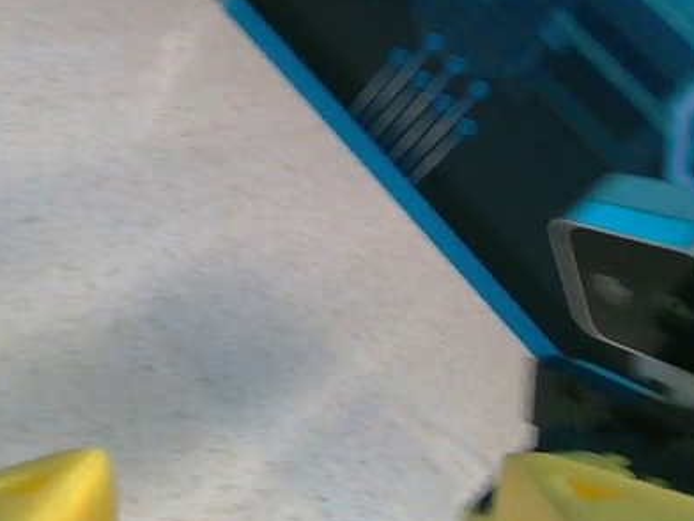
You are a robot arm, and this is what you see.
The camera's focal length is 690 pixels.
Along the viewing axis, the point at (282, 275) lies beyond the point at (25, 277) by 5.9 in.
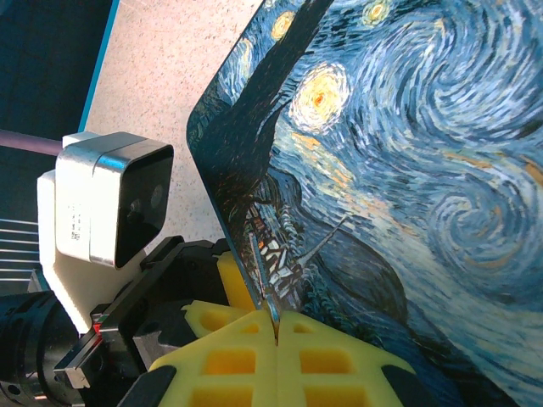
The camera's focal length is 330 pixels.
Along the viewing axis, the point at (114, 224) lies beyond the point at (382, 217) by 0.9 in.
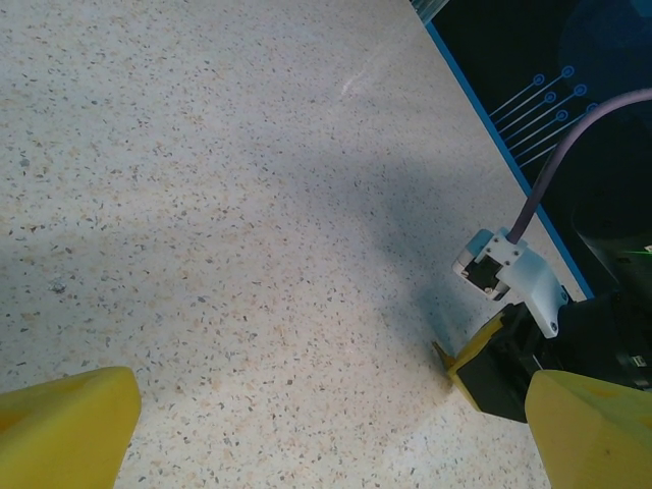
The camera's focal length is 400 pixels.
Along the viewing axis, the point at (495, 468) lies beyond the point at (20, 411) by 9.8 in.
